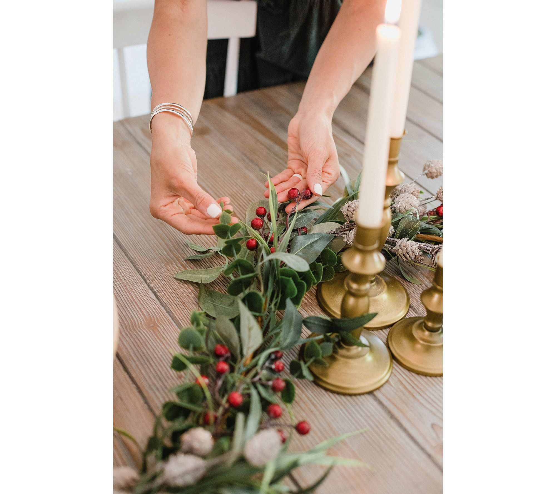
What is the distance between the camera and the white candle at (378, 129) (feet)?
3 ft

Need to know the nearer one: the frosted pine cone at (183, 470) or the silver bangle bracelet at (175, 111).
The frosted pine cone

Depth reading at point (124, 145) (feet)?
5 ft

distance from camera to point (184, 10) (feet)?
4 ft

